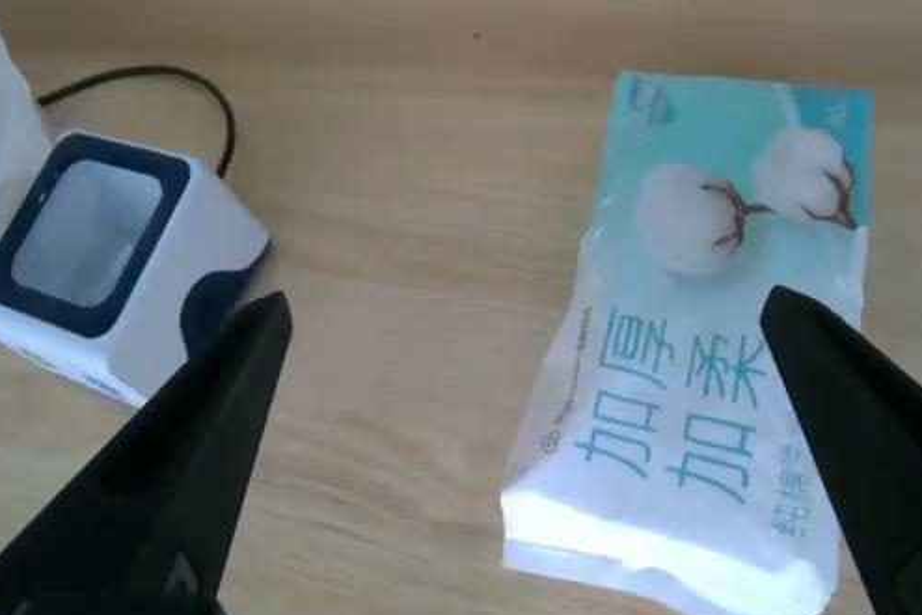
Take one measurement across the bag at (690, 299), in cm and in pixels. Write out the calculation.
Physical span ≈ 21.1 cm
Edge pixels: (663, 602), (711, 79)
Span in pixels = √((711 − 663)² + (602 − 79)²) = 525 px
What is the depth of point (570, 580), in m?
0.24
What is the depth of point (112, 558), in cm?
6.7
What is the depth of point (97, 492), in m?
0.07
